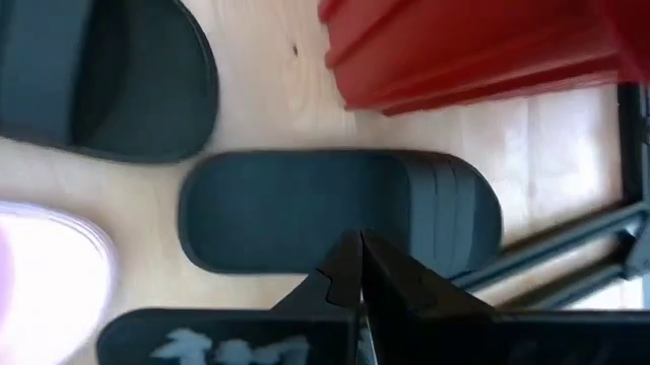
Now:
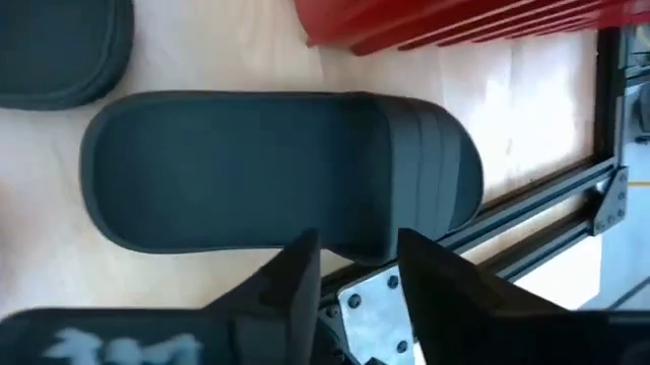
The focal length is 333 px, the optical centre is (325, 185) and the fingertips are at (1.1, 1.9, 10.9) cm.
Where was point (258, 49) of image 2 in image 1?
[306, 114]
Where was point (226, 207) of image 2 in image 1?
[281, 239]
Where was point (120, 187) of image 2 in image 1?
[203, 223]
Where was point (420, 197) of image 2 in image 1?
[436, 236]
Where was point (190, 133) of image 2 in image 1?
[255, 182]
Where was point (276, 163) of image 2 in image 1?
[318, 206]
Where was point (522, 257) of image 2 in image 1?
[548, 295]
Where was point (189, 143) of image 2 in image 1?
[254, 190]
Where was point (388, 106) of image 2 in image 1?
[408, 159]
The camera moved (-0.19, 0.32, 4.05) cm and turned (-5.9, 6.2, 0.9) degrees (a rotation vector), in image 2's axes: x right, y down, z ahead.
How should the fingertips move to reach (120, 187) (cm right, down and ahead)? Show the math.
In image 1: (203, 223)
Lens distortion: small
Corrected for the turn = (203, 223) rotated by (5.9, -6.2, -0.9) degrees = (162, 192)
Parallax in x = 162 - 120 = 42 px
Pixels from centre = 162 - 325 = -163 px
Depth = (focal length * move right - pixels from centre * move ahead) / parallax = (333 * (-0.19) - (-163) * 4.05) / 42 = (-63.27 - (-660.15)) / 42 = 596.88 / 42 = 14.2 cm
Right of the camera ~ -8.9 cm
Down from the camera ~ 0.0 cm
Offset = (right, down, depth) - fingertips = (-8.9, 0.0, 14.2) - (1.1, 1.9, 10.9) = (-10.0, -1.9, 3.3) cm
If I closed now, would that point be between the fingertips? no
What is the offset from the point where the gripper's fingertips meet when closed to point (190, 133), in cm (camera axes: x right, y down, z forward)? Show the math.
In image 1: (255, 182)
Lens distortion: small
Corrected for the turn = (255, 182) rotated by (5.9, -6.2, -0.9) degrees = (215, 148)
Parallax in x = 215 - 190 = 25 px
Pixels from centre = 215 - 325 = -110 px
Depth = (focal length * move right - pixels from centre * move ahead) / parallax = (333 * (-0.19) - (-110) * 4.05) / 25 = (-63.27 - (-445.5)) / 25 = 382.23 / 25 = 15.3 cm
Right of the camera = (x - centre x) * depth / focal length = (190 - 325) * 15.3 / 333 = -6.2 cm
Down from the camera = (y - centre y) * depth / focal length = (133 - 185) * 15.3 / 333 = -2.4 cm
Offset = (right, down, depth) - fingertips = (-6.2, -2.4, 15.3) - (1.1, 1.9, 10.9) = (-7.3, -4.3, 4.4) cm
If I closed now, would that point be between the fingertips? no
